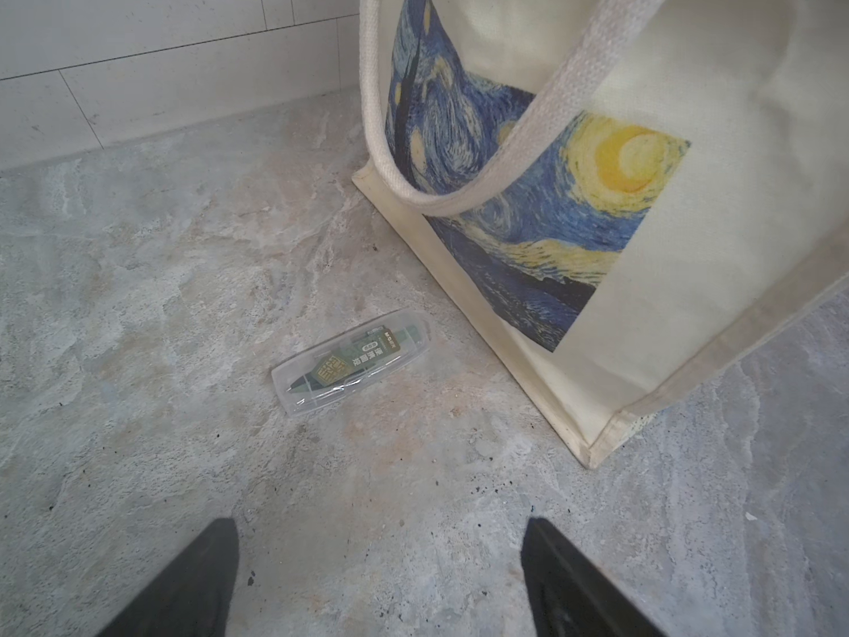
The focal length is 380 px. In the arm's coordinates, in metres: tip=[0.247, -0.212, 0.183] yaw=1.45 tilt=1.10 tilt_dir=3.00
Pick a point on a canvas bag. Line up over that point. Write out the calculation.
Canvas bag: at (736, 178)
Going straight down, the gripper lands at: (368, 578)
Gap right in the picture ≈ 0.130 m
Gap up in the picture ≈ 0.106 m
Picture right, in the arm's axes = (cos(yaw), sin(yaw)) = (cos(1.45), sin(1.45)) = (0.121, 0.993)
Picture up, in the arm's axes = (-sin(yaw), cos(yaw)) = (-0.993, 0.121)
Move = gap right × picture right + gap up × picture up = 0.130 × (0.121, 0.993) + 0.106 × (-0.993, 0.121) = (-0.090, 0.142) m
New position = tip + move = (0.247, -0.212) + (-0.090, 0.142) = (0.157, -0.070) m
Distance to move = √((-0.090)² + 0.142²) = 0.168 m
Lined up already (within 0.02 m)? 0.168 ≥ 0.02, so no
